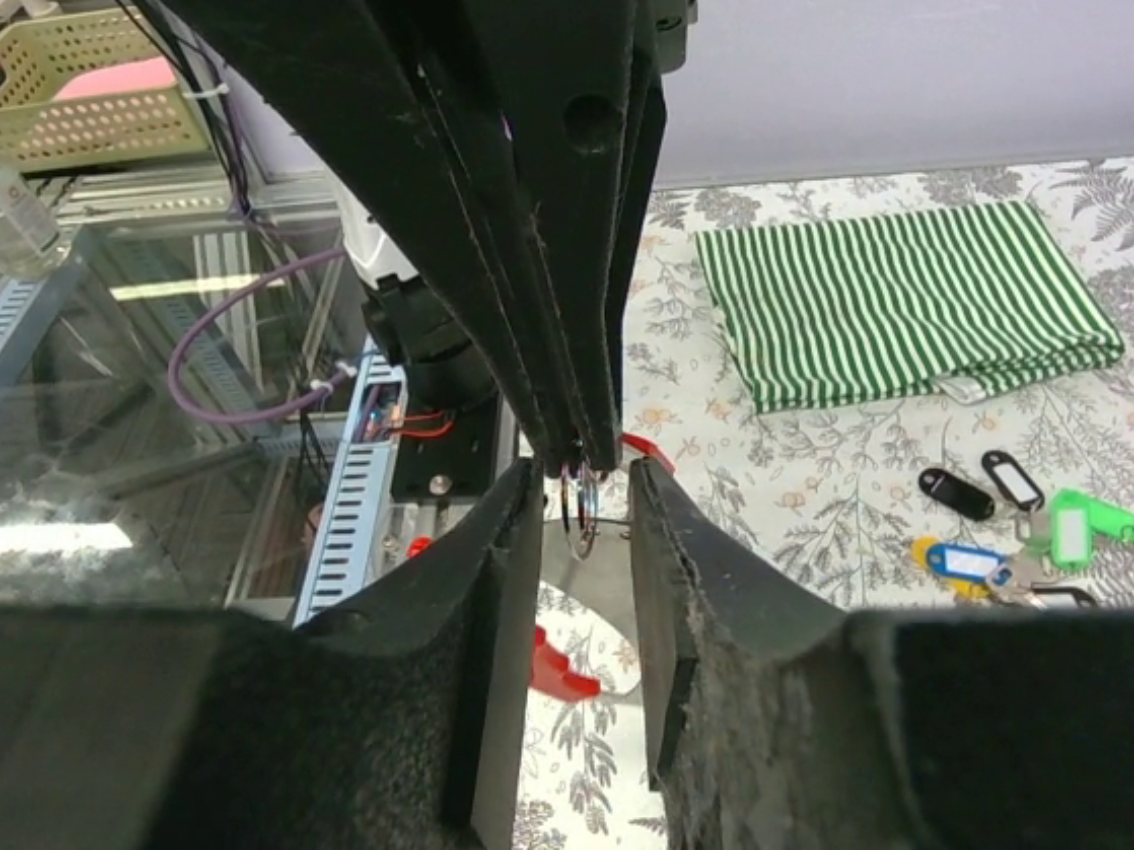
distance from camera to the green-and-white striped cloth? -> Approx. 60.7 centimetres
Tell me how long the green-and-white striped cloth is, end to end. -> Approx. 27.2 centimetres
